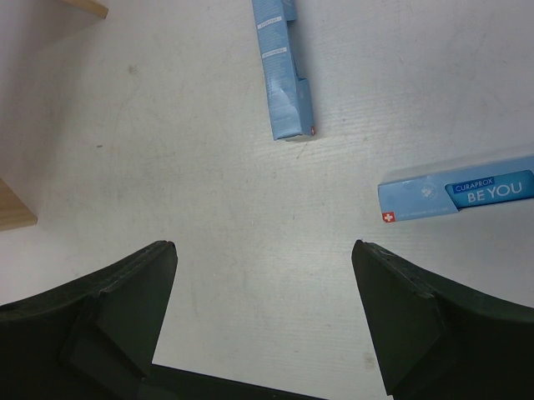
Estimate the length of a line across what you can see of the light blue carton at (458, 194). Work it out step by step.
Real span ≈ 3.4 cm
Endpoints: (454, 170), (461, 208)
Apparent span = √((461 - 454)² + (208 - 170)²) = 39 px
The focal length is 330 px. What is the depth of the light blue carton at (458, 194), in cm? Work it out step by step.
Depth = focal length × real span / apparent span = 330 × 3.4 / 39 = 28.8 cm
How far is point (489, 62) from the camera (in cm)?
28.2
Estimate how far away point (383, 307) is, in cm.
11.1
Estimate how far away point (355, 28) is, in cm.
32.5
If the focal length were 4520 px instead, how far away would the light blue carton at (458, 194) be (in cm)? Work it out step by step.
Depth = focal length × real span / apparent span = 4520 × 3.4 / 39 = 394.1 cm
